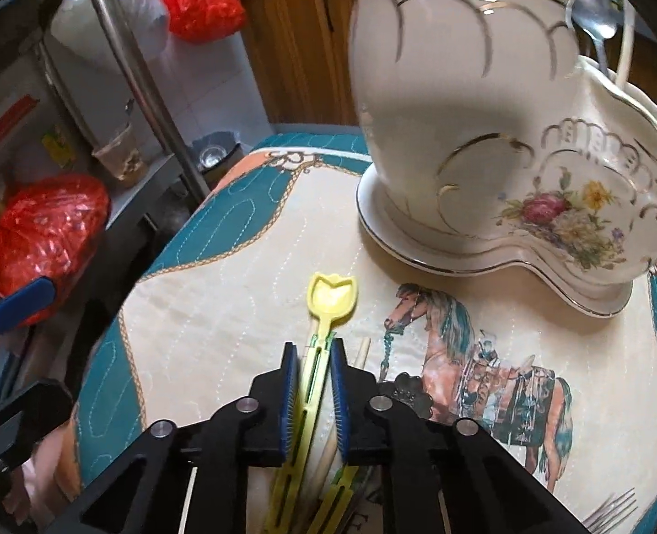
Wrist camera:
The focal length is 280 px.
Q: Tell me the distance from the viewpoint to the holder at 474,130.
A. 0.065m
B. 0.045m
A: A. 0.065m
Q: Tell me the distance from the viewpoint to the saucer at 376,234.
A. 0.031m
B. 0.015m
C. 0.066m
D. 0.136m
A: D. 0.136m
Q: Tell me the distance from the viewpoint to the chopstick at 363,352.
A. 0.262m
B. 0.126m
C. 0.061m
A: B. 0.126m
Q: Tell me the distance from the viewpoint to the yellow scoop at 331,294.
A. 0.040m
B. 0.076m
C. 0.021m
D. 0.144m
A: D. 0.144m
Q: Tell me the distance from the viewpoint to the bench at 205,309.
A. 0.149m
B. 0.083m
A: A. 0.149m
